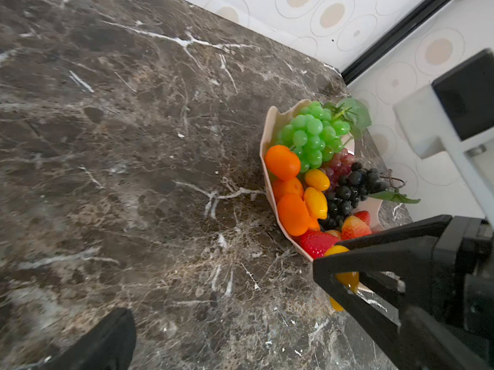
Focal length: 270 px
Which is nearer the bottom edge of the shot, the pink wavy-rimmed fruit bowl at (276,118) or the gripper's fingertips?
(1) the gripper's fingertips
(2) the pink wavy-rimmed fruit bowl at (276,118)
(1) the gripper's fingertips

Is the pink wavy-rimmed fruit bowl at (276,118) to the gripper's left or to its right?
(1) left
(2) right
(2) right

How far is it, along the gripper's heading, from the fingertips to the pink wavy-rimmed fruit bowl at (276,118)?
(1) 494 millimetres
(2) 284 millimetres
(2) 284 millimetres

